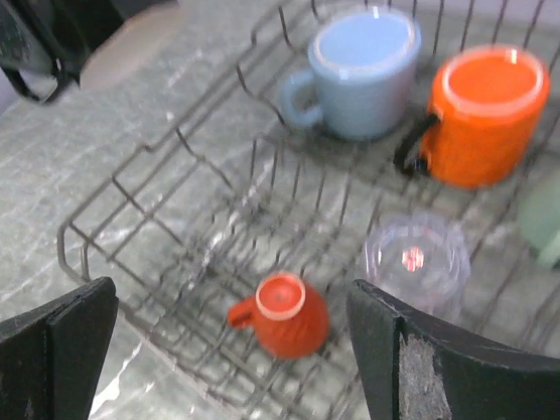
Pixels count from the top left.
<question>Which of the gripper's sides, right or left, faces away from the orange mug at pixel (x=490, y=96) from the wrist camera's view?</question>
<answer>left</answer>
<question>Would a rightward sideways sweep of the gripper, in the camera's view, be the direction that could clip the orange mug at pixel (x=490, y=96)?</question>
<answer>yes</answer>
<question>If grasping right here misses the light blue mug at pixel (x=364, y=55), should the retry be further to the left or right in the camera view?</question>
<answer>right</answer>
